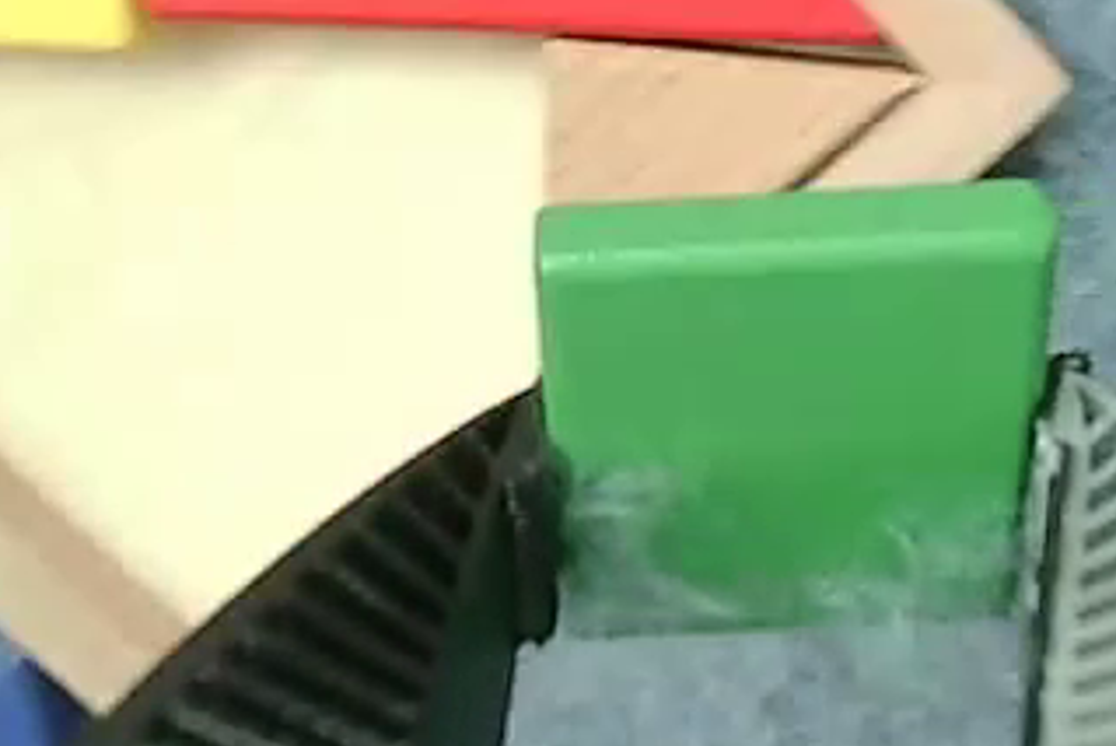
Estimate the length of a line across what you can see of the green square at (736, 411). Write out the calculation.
True size ≈ 3.7 cm
Edge pixels: (549, 421), (1038, 395)
Size in pixels = √((1038 - 549)² + (421 - 395)²) = 490 px
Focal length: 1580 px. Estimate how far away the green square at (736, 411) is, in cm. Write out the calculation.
Distance = focal length × true size / size in pixels = 1580 × 3.7 / 490 = 11.9 cm
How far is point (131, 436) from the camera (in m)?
0.168
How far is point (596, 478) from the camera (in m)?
0.122
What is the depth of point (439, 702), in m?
0.096
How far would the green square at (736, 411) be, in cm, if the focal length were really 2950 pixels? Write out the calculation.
Distance = focal length × true size / size in pixels = 2950 × 3.7 / 490 = 22.3 cm
